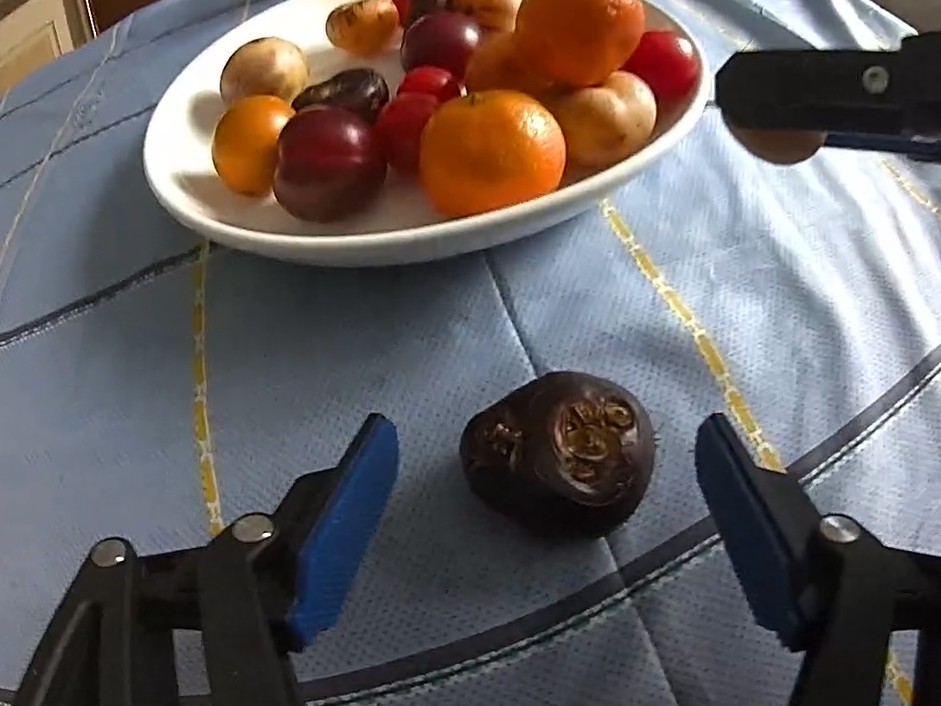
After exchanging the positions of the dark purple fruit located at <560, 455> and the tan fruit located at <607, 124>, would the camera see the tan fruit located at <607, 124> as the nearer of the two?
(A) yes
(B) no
(A) yes
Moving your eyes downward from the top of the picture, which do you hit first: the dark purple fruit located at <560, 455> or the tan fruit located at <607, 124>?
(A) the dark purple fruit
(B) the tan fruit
(B) the tan fruit
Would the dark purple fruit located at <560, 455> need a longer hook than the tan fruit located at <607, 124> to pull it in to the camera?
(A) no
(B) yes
(A) no
